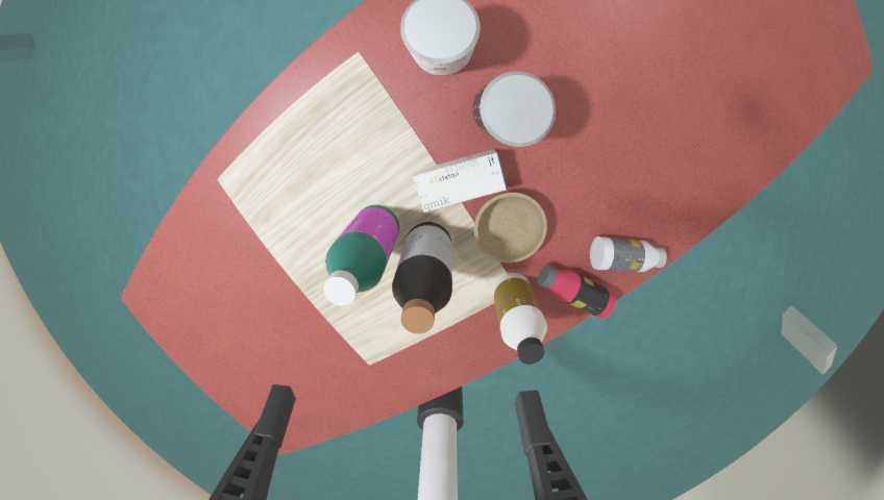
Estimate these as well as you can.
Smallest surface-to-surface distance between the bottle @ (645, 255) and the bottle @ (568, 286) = 1.9 centimetres
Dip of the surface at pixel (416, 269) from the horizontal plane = 63°
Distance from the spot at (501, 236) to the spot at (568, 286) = 11.6 centimetres
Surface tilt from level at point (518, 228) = 1°
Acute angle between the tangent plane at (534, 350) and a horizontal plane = 1°
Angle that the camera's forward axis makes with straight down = 23°
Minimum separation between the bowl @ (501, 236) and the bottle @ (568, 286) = 3.6 centimetres
